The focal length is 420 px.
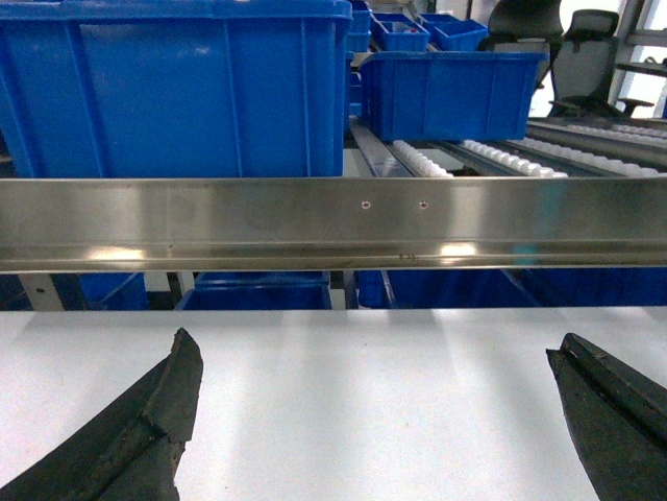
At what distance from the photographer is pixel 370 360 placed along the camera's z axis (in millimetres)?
458

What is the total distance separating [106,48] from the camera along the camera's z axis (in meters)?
0.37

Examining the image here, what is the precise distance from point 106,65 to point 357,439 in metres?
0.40

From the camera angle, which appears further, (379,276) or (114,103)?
(379,276)

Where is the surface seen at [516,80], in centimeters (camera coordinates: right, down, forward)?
(35.6, -37.2, 87.7)

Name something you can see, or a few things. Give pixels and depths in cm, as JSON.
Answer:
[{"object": "steel rail", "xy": [334, 221], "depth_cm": 42.7}, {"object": "roller shelf", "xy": [490, 159], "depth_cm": 76.3}]

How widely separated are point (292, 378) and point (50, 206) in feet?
0.96

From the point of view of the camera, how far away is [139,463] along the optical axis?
72 mm

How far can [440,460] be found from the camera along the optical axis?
35.8 centimetres

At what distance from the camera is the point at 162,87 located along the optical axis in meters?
0.38

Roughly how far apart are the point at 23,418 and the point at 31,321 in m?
0.16

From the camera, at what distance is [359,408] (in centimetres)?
40.4

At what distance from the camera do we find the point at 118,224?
419 mm

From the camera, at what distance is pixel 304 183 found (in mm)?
406

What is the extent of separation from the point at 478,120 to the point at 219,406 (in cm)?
78.5

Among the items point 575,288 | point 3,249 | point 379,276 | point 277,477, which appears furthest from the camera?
point 379,276

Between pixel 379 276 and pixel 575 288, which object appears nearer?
pixel 575 288

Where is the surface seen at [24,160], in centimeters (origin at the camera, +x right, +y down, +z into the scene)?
(-31.4, -9.8, 41.2)
